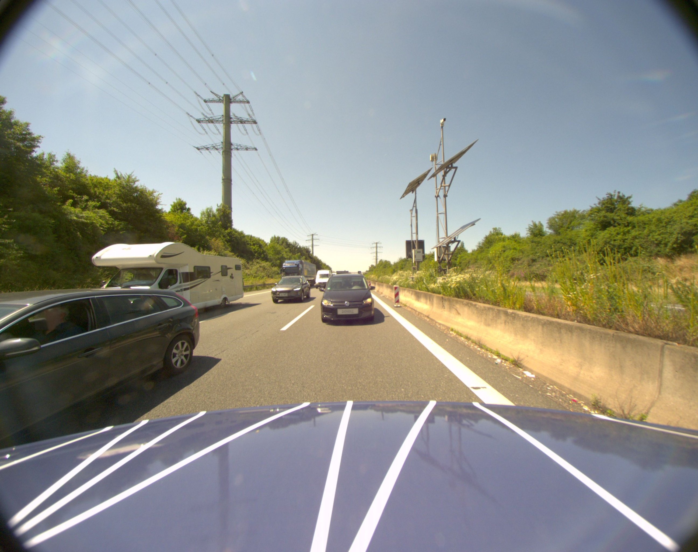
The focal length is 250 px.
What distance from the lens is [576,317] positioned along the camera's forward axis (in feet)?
12.5

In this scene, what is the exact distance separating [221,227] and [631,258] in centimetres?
5845

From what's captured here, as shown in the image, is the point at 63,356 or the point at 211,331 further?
the point at 211,331

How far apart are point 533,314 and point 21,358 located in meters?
6.94

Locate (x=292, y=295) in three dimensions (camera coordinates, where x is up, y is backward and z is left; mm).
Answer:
(-991, -14438, 3439)

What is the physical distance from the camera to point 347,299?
7581mm

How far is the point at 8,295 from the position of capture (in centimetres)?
1176

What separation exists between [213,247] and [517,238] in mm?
54234

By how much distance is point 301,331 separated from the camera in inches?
296

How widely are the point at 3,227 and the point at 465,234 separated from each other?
2230 centimetres

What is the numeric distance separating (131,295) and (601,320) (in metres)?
11.9

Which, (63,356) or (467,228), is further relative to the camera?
(467,228)

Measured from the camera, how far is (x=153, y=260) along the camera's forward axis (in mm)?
8641

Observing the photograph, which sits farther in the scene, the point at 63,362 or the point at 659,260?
the point at 659,260

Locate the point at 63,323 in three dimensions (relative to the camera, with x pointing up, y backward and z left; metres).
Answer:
(-0.53, -2.87, 3.35)

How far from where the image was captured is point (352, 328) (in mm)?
7784

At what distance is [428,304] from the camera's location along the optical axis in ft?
28.6

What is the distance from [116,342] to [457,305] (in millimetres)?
6647

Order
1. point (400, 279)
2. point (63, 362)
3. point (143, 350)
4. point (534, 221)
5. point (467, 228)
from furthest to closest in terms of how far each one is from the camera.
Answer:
1. point (534, 221)
2. point (400, 279)
3. point (467, 228)
4. point (143, 350)
5. point (63, 362)

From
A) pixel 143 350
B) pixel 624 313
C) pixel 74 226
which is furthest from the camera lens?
pixel 74 226

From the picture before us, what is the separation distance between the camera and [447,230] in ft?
31.6

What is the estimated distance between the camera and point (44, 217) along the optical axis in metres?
15.7

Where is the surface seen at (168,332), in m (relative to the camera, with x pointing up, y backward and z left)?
(-0.82, -3.78, 2.81)
